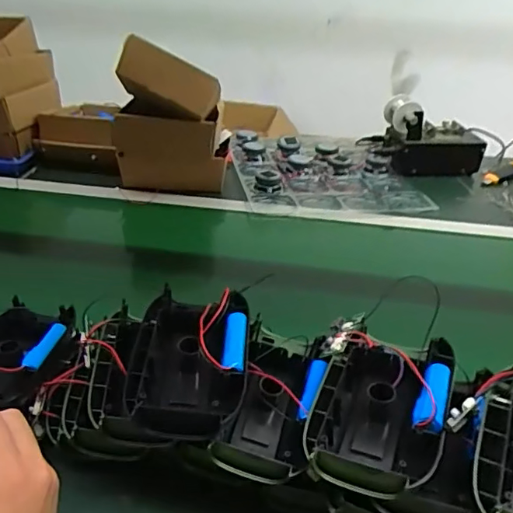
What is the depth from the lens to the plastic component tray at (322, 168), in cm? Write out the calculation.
Edge pixels: (240, 185), (436, 203)
Real size across the view ≈ 42.3 cm
Apparent size = sqrt((436 - 240)^2 + (203 - 185)^2) = 197 px
Focal length ≈ 510 px
Distance = focal length * real size / apparent size = 510 * 42.3 / 197 = 109.5 cm
